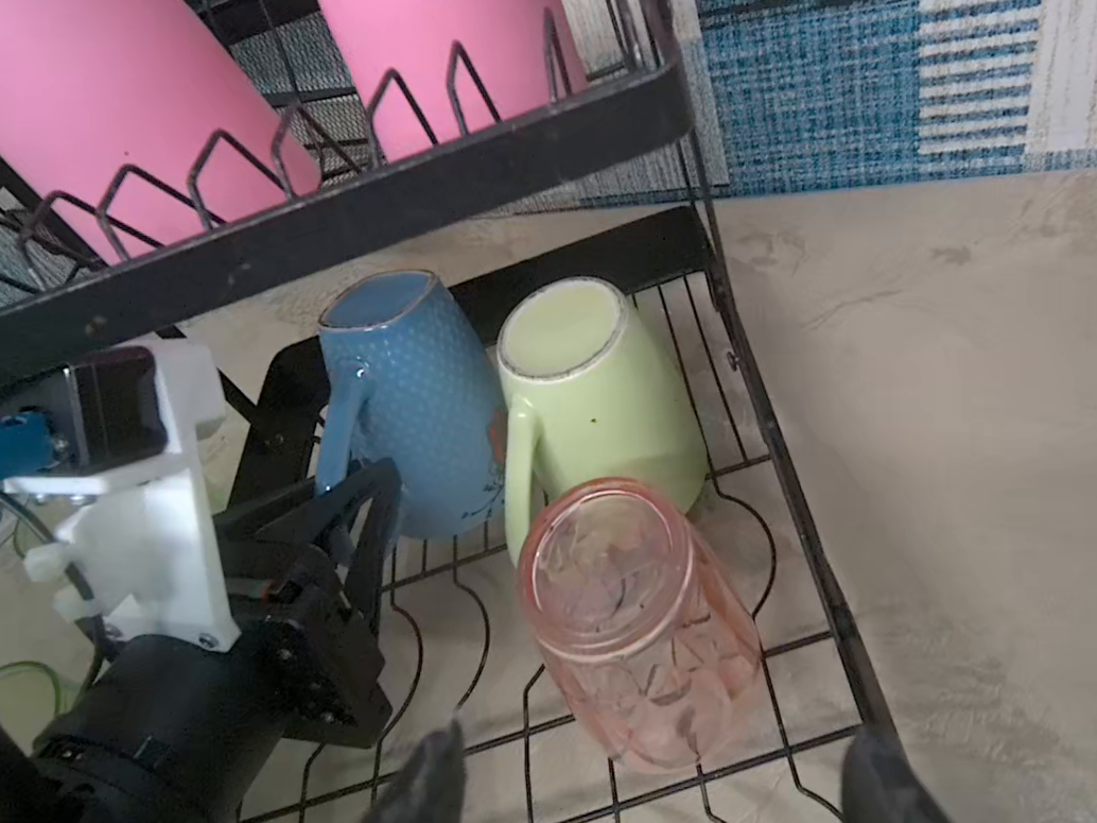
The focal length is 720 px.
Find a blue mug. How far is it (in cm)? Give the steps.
Pixel: (414, 409)
Edges: (410, 536), (414, 271)
Span in pixels = √((414 − 410)² + (536 − 271)²) = 265 px
True span ≈ 12.1 cm
Distance from the camera = focal length × true span ÷ span in pixels = 720 × 12.1 ÷ 265 = 32.9 cm
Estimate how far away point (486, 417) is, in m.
0.351
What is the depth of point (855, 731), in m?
0.291
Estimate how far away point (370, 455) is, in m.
0.329
